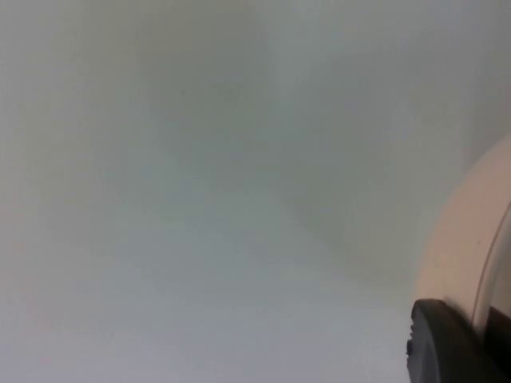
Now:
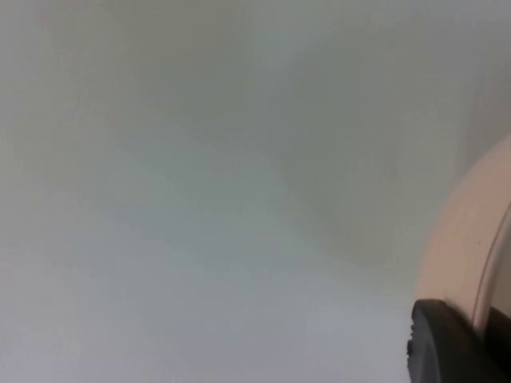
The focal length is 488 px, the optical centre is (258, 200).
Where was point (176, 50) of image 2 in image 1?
[123, 73]
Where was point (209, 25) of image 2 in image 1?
[151, 46]
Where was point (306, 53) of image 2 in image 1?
[245, 59]
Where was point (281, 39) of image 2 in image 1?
[219, 49]
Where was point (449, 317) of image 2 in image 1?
on the gripper
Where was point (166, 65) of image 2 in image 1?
[116, 88]
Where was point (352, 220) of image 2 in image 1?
[311, 213]
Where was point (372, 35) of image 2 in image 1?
[304, 34]
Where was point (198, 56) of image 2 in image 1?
[144, 76]
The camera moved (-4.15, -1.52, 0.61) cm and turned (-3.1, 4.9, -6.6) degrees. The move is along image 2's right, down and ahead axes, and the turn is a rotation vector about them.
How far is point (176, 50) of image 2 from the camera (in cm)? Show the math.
Match in image 1: (123, 73)
Lens distortion: small
With the camera's turn undone = (123, 73) rotated by (3.1, -4.9, 6.6) degrees = (92, 23)
Shift in x = 92 - 176 = -84 px
Pixels from centre = 92 - 258 = -166 px
Depth = (focal length · move right - pixels from centre · move ahead) / shift = (488 · (-4.15) - (-166) · 0.61) / (-84) = (-2025.2 - (-101.26)) / (-84) = -1923.94 / (-84) = 22.9 cm
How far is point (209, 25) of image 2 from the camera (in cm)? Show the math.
Match in image 1: (151, 46)
Lens distortion: small
With the camera's turn undone = (151, 46) rotated by (3.1, -4.9, 6.6) degrees = (125, -2)
Shift in x = 125 - 209 = -84 px
Pixels from centre = 125 - 258 = -133 px
Depth = (focal length · move right - pixels from centre · move ahead) / shift = (488 · (-4.15) - (-133) · 0.61) / (-84) = (-2025.2 - (-81.13)) / (-84) = -1944.07 / (-84) = 23.1 cm
